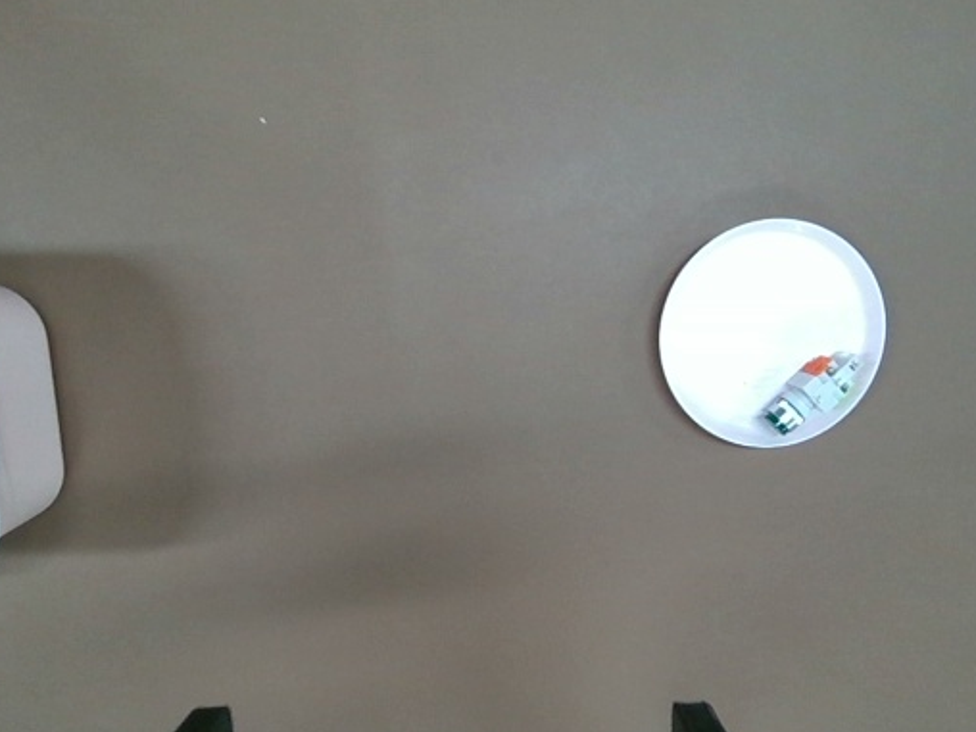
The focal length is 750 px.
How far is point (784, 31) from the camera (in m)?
0.572
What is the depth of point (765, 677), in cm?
67.8
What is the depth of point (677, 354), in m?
0.614
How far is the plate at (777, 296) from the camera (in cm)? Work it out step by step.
Physical size ≈ 18.4 cm
Edge pixels: (772, 219), (772, 446)
Size in pixels = 446 − 219 = 227 px
Distance = focal length × physical size / size in pixels = 750 × 18.4 / 227 = 60.8 cm
